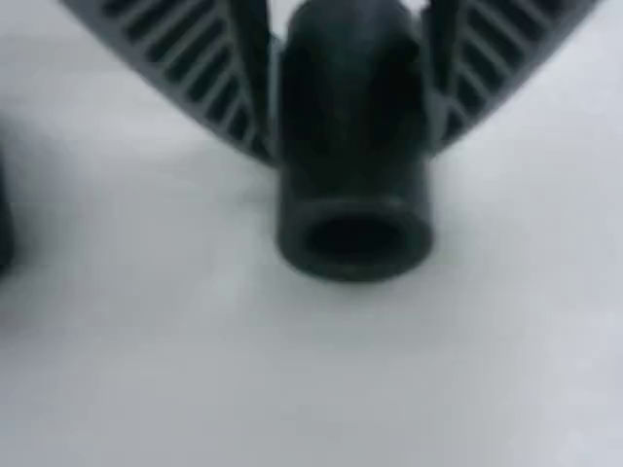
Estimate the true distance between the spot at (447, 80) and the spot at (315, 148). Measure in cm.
approx 2.6 centimeters
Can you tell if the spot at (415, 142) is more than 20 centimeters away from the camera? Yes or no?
no
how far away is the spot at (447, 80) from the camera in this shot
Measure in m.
I'd say 0.077 meters.
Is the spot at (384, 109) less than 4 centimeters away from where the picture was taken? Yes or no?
no
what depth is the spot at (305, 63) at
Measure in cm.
8.9 centimeters or so.
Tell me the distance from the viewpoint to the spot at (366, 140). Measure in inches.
I'd say 3.3 inches.
